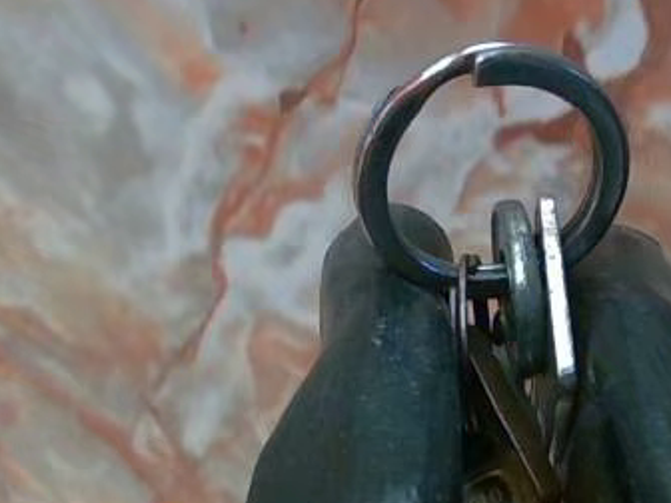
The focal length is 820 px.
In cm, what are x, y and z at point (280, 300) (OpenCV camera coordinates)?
(-2.4, 2.2, 38.4)

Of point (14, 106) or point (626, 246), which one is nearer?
point (626, 246)

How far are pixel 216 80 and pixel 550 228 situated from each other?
267 millimetres

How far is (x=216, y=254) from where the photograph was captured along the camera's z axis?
1.260 feet

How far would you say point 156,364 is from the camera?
44.8 cm

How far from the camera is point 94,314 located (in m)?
0.444

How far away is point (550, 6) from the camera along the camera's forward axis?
259 millimetres

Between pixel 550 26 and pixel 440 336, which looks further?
pixel 550 26

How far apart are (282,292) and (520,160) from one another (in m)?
0.137

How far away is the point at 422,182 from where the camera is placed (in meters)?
0.317

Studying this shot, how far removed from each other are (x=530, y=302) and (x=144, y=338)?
0.382 m

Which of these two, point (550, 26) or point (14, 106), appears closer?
point (550, 26)

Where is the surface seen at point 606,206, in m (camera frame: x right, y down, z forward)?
(0.027, -0.004, 0.079)

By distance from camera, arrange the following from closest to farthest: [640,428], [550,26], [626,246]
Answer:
[640,428], [626,246], [550,26]

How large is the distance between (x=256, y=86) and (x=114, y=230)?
4.72 inches

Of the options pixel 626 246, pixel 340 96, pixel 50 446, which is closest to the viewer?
pixel 626 246

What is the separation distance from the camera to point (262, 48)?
0.312 meters

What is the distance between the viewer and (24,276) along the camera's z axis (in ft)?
1.469

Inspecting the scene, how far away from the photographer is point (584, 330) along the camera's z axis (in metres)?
0.074

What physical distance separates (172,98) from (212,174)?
3.6 cm

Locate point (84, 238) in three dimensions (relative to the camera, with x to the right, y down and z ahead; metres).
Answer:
(-0.120, -0.007, 0.413)

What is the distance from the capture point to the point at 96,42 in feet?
1.119

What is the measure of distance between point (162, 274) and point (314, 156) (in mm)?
116
